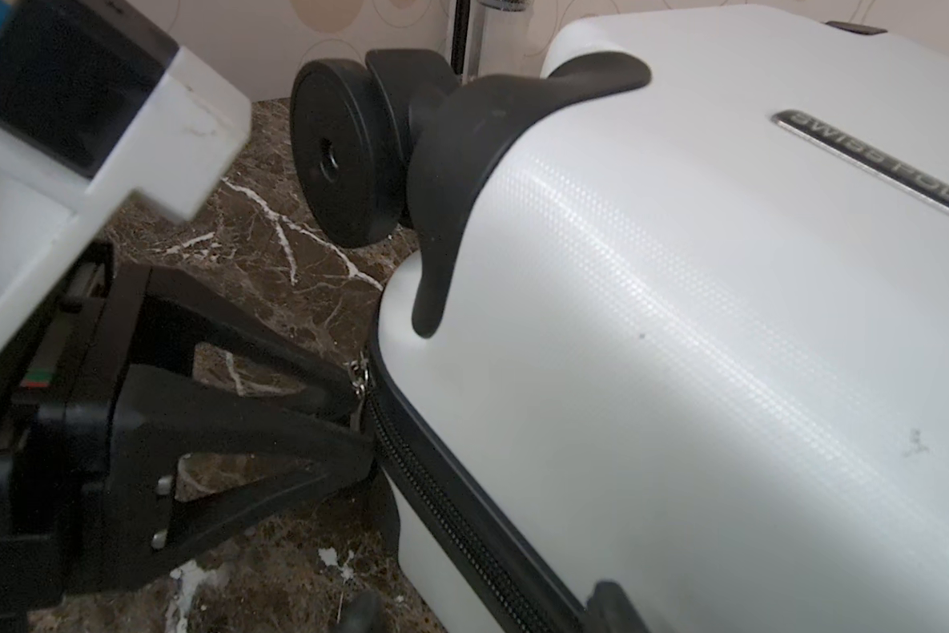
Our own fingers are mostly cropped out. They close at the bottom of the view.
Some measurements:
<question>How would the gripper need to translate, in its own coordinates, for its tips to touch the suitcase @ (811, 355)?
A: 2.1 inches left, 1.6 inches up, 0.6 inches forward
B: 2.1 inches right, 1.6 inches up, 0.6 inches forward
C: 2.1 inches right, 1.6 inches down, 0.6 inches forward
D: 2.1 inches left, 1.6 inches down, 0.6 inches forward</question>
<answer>B</answer>
